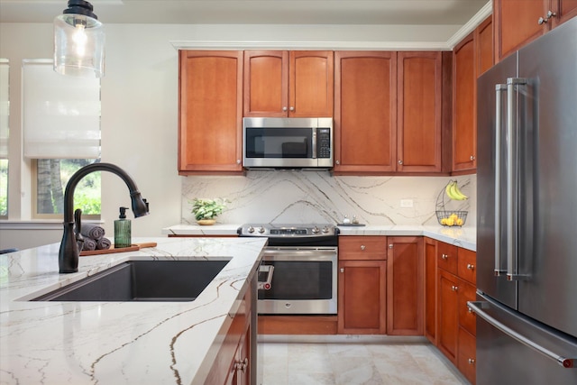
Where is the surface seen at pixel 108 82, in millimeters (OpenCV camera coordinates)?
(-1622, -992, 3570)

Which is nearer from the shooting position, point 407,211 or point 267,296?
point 267,296

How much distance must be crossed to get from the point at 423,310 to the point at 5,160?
12.5 ft

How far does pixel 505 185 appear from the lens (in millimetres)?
1614

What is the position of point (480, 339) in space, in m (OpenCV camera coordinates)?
(0.91, 0.70, 1.88)

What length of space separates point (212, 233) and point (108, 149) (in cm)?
135

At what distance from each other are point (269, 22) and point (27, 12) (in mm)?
2057

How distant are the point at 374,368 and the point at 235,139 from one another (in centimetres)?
199

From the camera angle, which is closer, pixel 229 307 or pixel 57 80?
pixel 229 307

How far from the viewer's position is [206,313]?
793 mm

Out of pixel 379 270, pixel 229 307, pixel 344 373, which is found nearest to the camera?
pixel 229 307

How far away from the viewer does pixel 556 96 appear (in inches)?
52.6

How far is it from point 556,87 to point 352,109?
6.58ft

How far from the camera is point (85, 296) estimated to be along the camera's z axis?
3.73ft

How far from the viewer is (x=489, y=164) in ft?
5.83

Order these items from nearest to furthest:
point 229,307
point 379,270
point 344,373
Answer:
1. point 229,307
2. point 344,373
3. point 379,270

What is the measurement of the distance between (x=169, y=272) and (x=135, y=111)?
2.51 meters

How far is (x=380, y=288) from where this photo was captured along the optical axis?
308cm

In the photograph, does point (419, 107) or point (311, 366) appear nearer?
point (311, 366)

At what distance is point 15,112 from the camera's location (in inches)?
139

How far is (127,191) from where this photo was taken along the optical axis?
3529 mm

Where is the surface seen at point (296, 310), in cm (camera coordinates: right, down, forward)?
(6, 91, 304)

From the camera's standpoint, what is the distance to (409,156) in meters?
3.29
